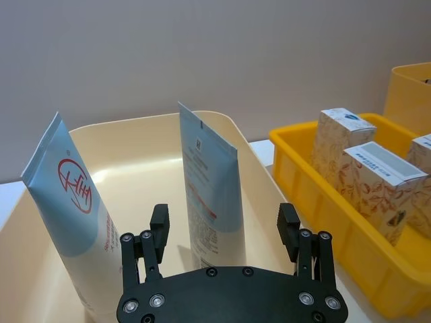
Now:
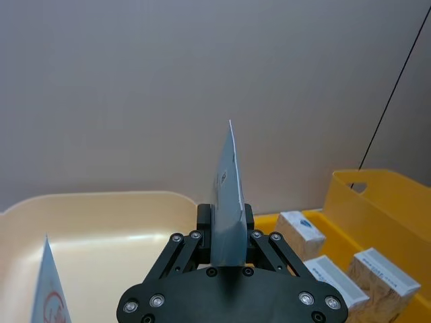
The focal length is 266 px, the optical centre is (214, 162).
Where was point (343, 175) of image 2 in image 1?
[408, 71]
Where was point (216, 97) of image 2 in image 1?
out of view
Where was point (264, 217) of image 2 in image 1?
[307, 123]
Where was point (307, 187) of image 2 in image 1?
[363, 94]
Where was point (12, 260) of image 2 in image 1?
hidden
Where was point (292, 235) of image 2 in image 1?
[336, 131]
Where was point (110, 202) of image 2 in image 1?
[148, 126]
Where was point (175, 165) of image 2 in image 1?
[205, 82]
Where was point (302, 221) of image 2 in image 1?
[347, 115]
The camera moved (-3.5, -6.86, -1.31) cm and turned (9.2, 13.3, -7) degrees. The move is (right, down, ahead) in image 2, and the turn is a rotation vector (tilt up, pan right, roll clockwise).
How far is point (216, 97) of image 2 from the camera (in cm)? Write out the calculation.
Same point in image 1: out of view, so can't triangulate
Depth by eye ≈ 39.4 cm
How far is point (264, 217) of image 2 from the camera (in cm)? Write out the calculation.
Same point in image 1: (307, 123)
Lens distortion: small
Corrected for the turn = (307, 123) rotated by (-9.2, -13.3, 7) degrees = (243, 174)
Shift in y = 174 - 217 = -43 px
Pixels from centre = 174 - 162 = 12 px
Depth = (focal length · move down - pixels from centre · move ahead) / shift = (266 · (-6.86) - 12 · (-1.31)) / (-43) = (-1824.76 - (-15.72)) / (-43) = -1809.04 / (-43) = 42.1 cm
